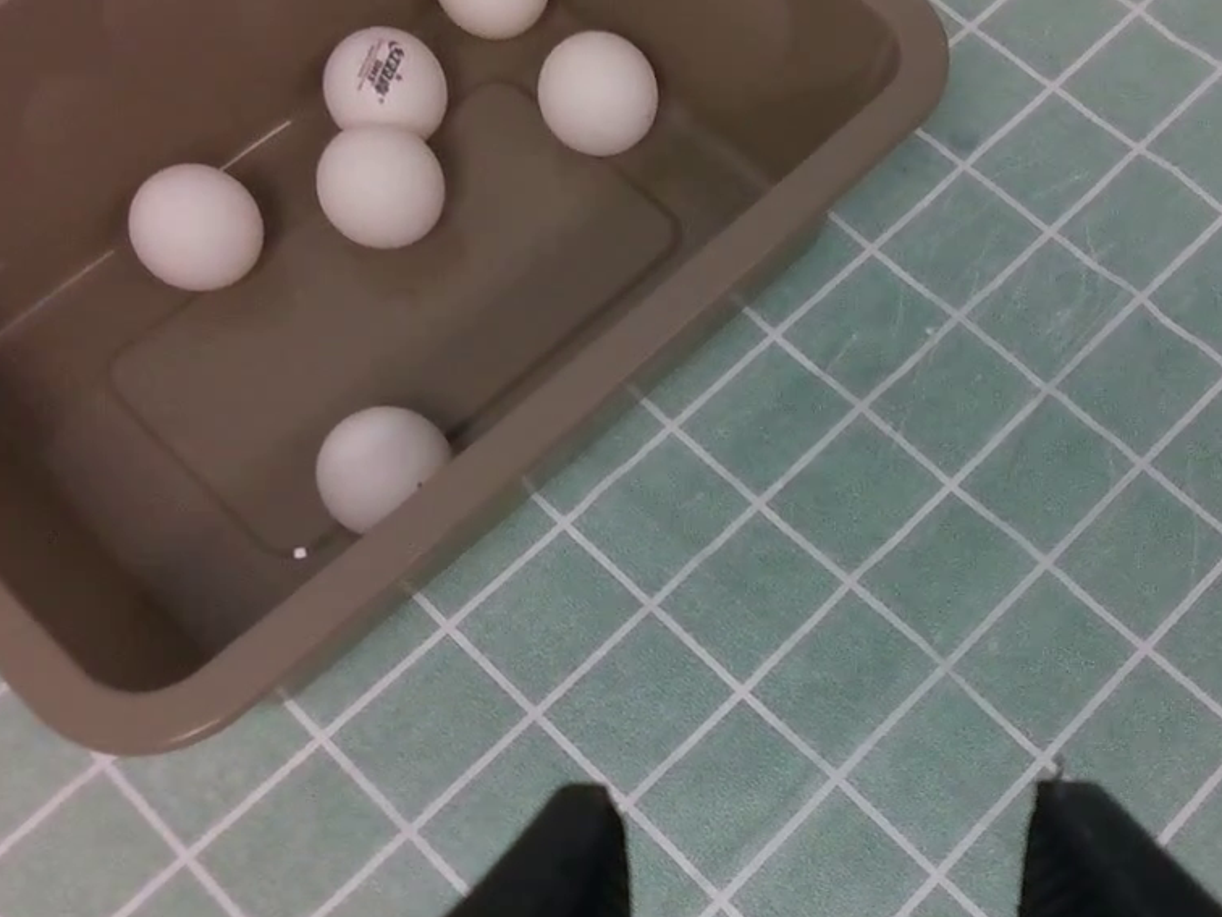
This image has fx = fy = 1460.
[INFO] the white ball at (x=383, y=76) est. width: 38 mm
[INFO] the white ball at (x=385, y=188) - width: 39 mm
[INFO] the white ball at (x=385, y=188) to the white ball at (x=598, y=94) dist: 75 mm
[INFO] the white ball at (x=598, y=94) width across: 39 mm
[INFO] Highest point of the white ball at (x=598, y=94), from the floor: 43 mm
